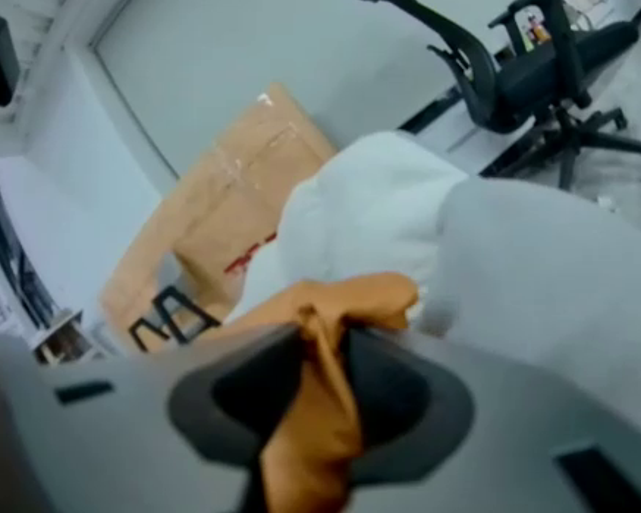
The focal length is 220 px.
distance from the brown cardboard box @ 216,200 to the surface at 267,279: 618mm
the brown cardboard box @ 216,200 range from camera: 954mm
distant one of the surface at 376,85, the surface at 153,317: The surface at 153,317
the surface at 141,203 z distance from camera: 1038mm
3D dist the surface at 141,203 to the surface at 235,214: 638mm
depth reading for the surface at 229,97: 956mm
